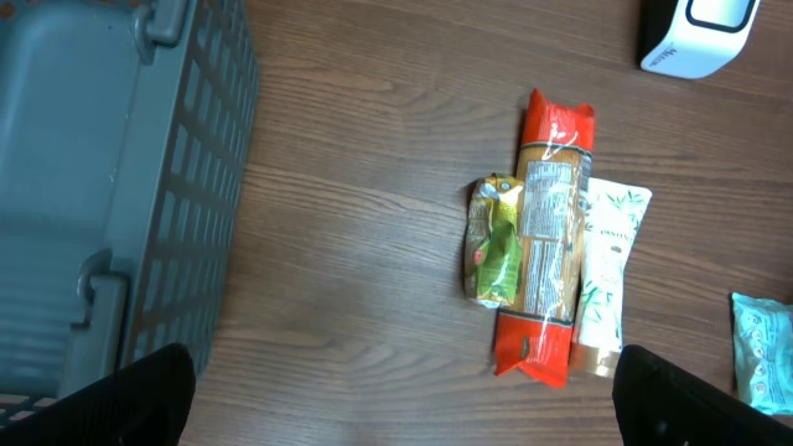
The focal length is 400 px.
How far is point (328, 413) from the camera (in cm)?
41.5
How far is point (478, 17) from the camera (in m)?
0.470
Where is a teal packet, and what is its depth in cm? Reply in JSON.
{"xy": [763, 316], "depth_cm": 45.6}
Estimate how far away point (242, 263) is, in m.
0.418
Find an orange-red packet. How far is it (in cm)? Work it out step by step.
Location: (554, 161)
Opposite edges: (529, 374), (563, 107)
Apparent size = √((563 - 529)² + (374 - 107)²) = 269 px
True size ≈ 28.0 cm
Depth = focal length × true size / apparent size = 400 × 28.0 / 269 = 41.6 cm
